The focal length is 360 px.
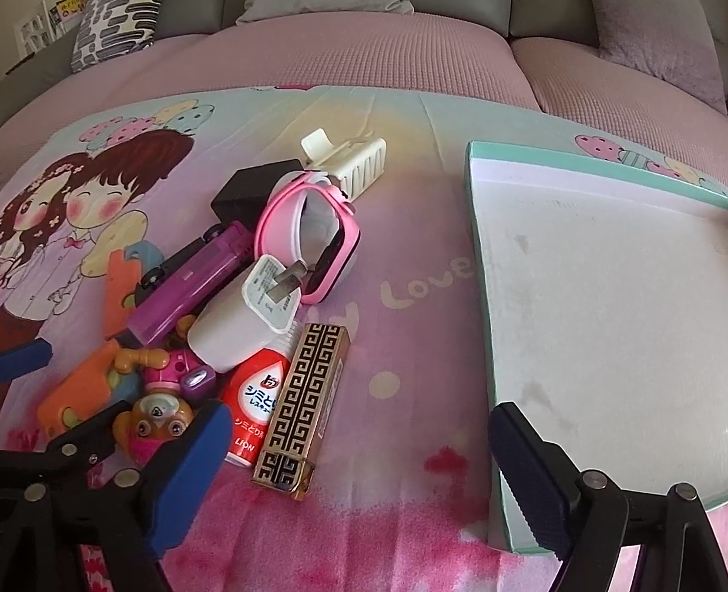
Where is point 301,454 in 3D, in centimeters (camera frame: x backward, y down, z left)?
(-13.3, 6.3, 2.5)

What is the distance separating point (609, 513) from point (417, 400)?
106mm

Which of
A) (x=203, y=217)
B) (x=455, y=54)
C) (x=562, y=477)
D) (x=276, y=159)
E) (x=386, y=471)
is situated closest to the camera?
(x=562, y=477)

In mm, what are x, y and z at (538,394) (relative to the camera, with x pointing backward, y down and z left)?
(-151, 46, -82)

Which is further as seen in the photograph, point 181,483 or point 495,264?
point 495,264

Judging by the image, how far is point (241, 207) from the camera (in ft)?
0.650

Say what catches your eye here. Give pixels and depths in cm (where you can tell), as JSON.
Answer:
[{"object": "red bottle", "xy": [257, 401], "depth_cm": 14.4}, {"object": "gold-patterned box", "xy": [301, 407], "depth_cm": 14.6}, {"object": "empty teal-rimmed tray", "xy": [486, 301], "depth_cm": 15.1}, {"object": "patterned pillow", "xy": [122, 7]}, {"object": "pink watch", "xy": [316, 236], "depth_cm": 21.2}]

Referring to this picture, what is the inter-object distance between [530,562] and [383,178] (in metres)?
0.243

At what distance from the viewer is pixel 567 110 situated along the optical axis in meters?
0.381

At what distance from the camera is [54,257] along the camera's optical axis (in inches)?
8.81

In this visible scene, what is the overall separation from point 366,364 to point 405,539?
0.082 meters

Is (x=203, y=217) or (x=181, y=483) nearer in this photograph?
(x=181, y=483)

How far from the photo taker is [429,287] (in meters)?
0.191

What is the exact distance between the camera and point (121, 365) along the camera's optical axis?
0.138m

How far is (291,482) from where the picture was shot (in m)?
0.126

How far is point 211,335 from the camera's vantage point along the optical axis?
14.3cm

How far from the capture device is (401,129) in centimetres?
28.1

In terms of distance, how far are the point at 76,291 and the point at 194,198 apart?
0.376 ft
